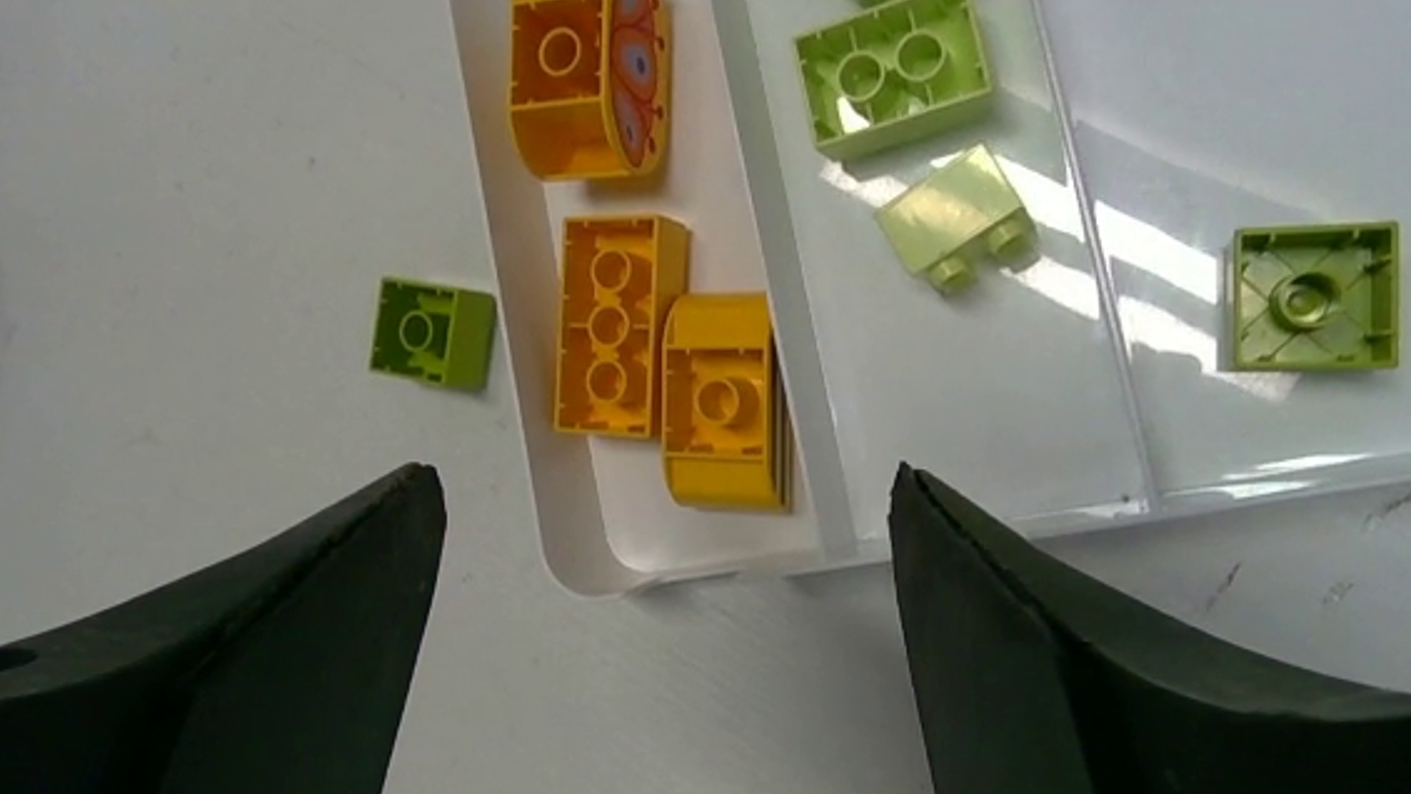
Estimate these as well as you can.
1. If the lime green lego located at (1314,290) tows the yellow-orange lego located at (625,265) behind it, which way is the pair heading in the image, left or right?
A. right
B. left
A
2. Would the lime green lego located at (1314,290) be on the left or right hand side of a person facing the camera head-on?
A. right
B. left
B
